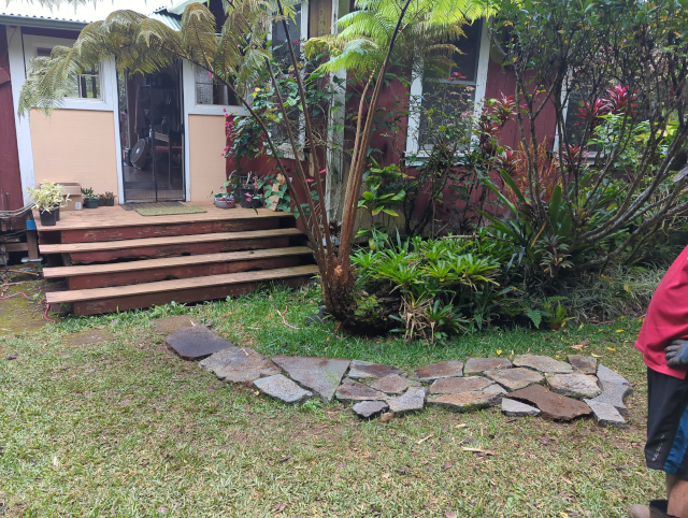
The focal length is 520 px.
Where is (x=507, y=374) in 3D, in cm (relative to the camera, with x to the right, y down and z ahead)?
(122, 86, 385)

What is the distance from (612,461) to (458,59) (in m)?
5.53

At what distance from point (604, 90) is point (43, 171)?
6938 mm

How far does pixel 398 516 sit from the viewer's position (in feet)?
8.14

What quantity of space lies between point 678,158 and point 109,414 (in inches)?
193

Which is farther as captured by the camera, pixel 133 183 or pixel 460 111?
pixel 133 183

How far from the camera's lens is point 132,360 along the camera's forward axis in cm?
424

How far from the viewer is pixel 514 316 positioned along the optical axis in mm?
4969

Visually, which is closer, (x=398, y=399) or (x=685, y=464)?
(x=685, y=464)

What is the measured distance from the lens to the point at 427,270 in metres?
4.84

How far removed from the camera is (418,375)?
3920 millimetres

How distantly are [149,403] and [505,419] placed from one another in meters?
2.39

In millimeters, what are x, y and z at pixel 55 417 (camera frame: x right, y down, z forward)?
(-1859, 1021, 3320)

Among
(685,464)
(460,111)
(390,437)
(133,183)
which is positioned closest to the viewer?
(685,464)

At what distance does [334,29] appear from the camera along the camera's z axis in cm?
593

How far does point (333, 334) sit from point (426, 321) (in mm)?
859

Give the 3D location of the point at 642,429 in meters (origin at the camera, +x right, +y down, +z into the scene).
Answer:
(1.87, 1.07, 3.23)

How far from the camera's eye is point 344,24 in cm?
507

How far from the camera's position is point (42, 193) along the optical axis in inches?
222

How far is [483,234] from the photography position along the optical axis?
5.55m

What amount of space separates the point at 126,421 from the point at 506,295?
3.58 metres

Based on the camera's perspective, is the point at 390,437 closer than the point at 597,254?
Yes

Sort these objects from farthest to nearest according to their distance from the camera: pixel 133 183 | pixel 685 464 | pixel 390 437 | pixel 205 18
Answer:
pixel 133 183, pixel 205 18, pixel 390 437, pixel 685 464
